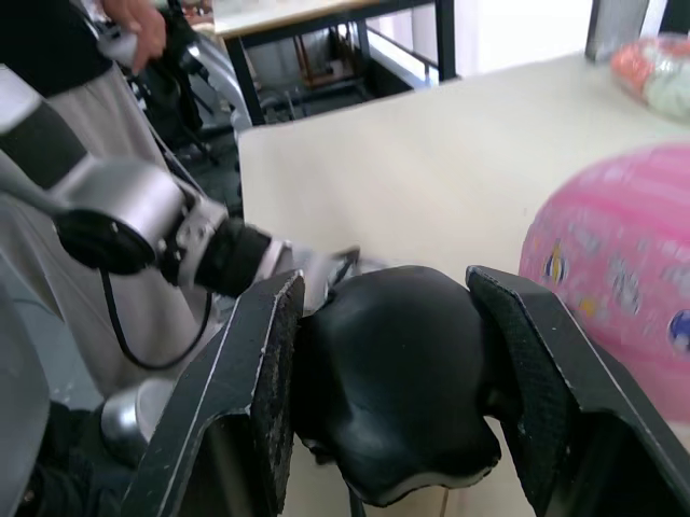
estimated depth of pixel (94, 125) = 73.0 cm
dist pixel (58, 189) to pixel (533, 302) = 31.3 cm
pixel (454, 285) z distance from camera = 8.6 cm
